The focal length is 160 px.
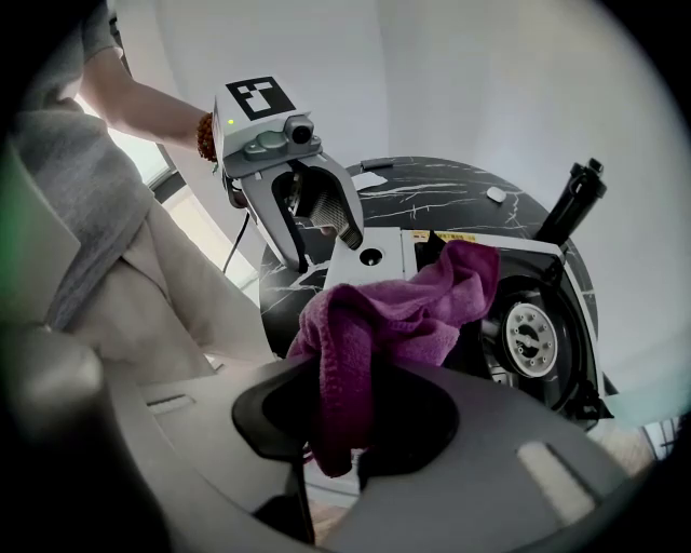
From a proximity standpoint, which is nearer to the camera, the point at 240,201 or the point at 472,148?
the point at 240,201

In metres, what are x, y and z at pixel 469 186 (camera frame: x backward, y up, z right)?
(-0.375, 0.258, 0.354)

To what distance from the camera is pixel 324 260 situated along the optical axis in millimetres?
285

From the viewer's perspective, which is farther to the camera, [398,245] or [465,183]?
[465,183]

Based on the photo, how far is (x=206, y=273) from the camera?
0.26 meters

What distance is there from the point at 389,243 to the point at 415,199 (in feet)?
0.87

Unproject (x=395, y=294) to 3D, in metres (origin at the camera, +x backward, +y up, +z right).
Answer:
(-0.111, -0.014, 0.034)

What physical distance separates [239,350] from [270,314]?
0.19 metres

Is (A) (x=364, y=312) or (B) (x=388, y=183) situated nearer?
(A) (x=364, y=312)

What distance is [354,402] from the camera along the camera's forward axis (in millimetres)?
69

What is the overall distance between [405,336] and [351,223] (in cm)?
11.4

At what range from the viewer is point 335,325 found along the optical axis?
0.285 feet

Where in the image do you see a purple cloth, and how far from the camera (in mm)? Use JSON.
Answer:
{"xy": [416, 307], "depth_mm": 108}

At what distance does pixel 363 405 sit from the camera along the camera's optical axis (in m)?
0.07

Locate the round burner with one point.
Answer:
(530, 331)

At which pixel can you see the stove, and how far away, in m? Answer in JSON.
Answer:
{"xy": [355, 270], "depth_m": 0.160}

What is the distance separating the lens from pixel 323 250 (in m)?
0.30

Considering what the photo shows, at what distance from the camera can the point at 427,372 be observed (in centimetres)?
6.8

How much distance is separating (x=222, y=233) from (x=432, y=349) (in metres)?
0.79

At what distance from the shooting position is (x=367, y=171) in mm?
486
